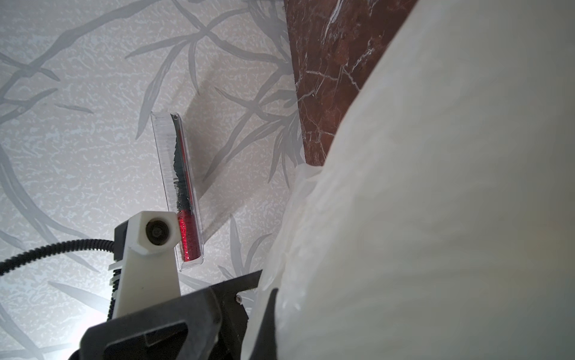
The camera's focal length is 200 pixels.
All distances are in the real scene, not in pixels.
Prompt: Point <79, 220> and point <131, 89>: distance? Tell me briefly.
Response: Just about 13.3 inches.

Prompt: If you stretched a string from point <184, 40> straight to point <130, 81>, how long would it be? Answer in a sentence.
Response: It's about 6.7 inches.

Prompt: I want to know how far point <184, 40> is from the camera. Answer in a sentence.
Response: I'd estimate 21.4 inches.

Prompt: Checking: how far is point <131, 89> from my camera right now? Answer in a sentence.
Response: I'd estimate 20.4 inches.

Prompt: If I'm looking through this camera, how far away is point <130, 81>? Tell me briefly.
Response: Close to 20.3 inches.

Prompt: Point <79, 220> is how far from the camera? Tell me briefly.
Response: About 20.1 inches.

Prompt: From this vantage point, how far off is point <87, 112>? Tell me briefly.
Response: 19.5 inches.

